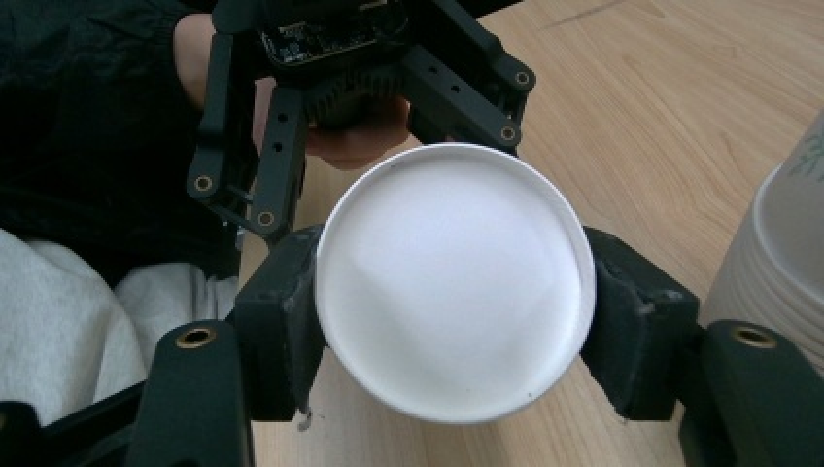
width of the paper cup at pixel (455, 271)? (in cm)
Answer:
Around 5.3 centimeters.
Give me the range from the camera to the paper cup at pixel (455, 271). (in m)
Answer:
Around 0.081 meters.
